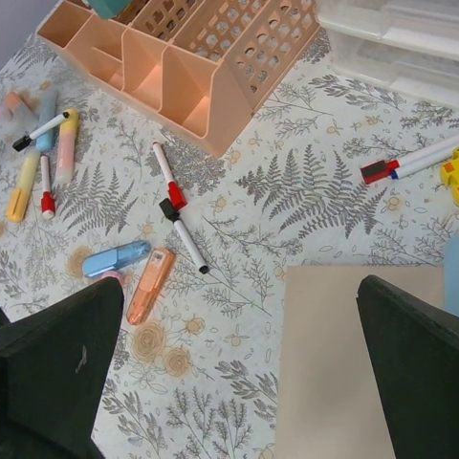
If the robot exchanged the positions of the tan folder at 339,363 and the red-blue marker at 426,158, would the tan folder at 339,363 appear on the right or left of the red-blue marker at 426,158? Answer in JSON. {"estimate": "right"}
If the red-blue marker at 426,158 tows the tan folder at 339,363 behind it, which way is the pair heading in the image, right or left? Answer in JSON. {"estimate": "right"}
Measuring in pixels up from the bottom edge of the photo, is the tan folder at 339,363 at a lesser height than the red-blue marker at 426,158? Answer in JSON. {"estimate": "yes"}
